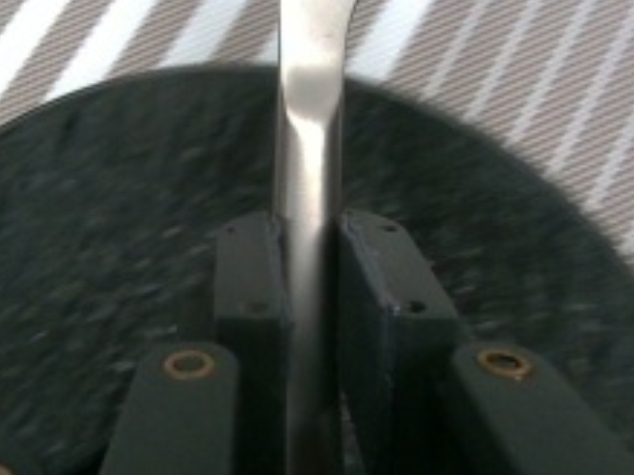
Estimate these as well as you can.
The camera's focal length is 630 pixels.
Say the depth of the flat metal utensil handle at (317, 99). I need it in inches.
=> Roughly 4.3 inches from the viewpoint.
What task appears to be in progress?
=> Handling a metal utensil over a plate
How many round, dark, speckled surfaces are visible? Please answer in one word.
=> One
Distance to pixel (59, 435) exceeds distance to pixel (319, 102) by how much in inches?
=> Roughly 1.2 inches.
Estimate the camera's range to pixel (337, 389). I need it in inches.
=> Roughly 3.9 inches.
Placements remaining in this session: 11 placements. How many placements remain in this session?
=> 11 placements
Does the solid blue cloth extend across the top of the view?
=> The cloth at the top is not solid blue; it has brownish and white stripes.
